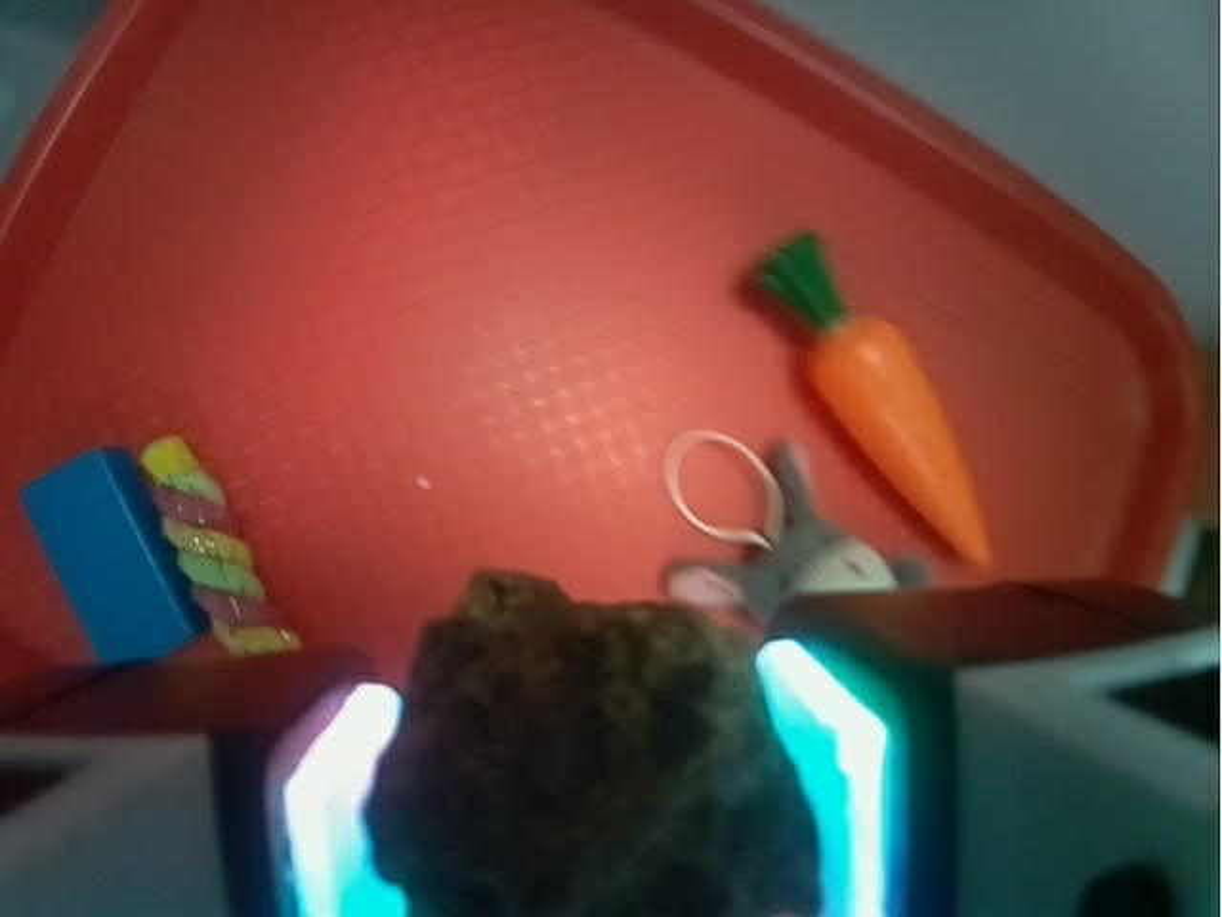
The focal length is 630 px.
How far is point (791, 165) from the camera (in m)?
0.21
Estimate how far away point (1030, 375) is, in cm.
21.8
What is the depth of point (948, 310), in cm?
21.3
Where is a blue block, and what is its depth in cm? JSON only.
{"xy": [107, 556], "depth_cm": 16.5}
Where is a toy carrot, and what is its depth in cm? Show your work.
Position in the image: (890, 413)
Edge pixels: (846, 433), (925, 373)
Apparent size = √((925 - 846)² + (433 - 373)²) = 99 px
Physical size ≈ 3.0 cm
Depth = focal length × physical size / apparent size = 630 × 3.0 / 99 = 19.1 cm
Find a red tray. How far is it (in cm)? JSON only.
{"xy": [478, 251], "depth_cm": 19.2}
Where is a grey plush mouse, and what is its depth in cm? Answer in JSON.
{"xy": [812, 564], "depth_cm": 17.9}
